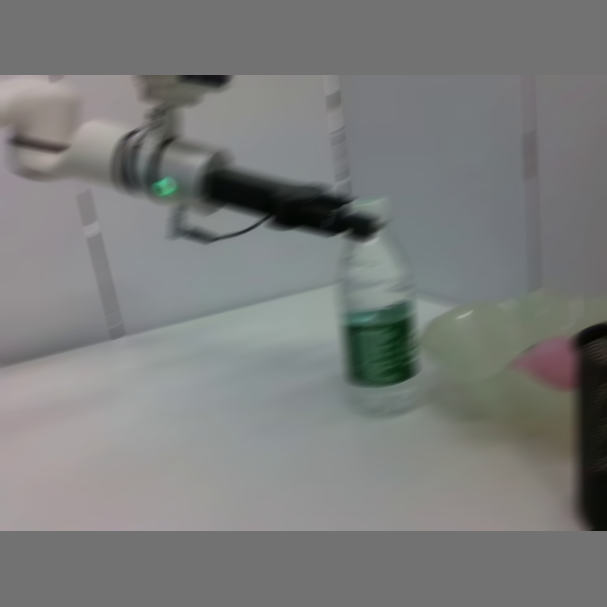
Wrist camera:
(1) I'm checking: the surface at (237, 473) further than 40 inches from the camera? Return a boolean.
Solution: false
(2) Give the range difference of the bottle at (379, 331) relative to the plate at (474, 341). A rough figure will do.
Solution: Estimated -3 inches.
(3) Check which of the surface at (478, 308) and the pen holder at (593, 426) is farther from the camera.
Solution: My answer is the surface at (478, 308).
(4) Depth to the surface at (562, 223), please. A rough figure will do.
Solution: Somewhere near 23 inches.
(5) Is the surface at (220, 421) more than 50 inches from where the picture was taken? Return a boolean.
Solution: false
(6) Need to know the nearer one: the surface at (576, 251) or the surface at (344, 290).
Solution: The surface at (344, 290), it seems.
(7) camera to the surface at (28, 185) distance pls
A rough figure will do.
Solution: I'd estimate 30 inches.
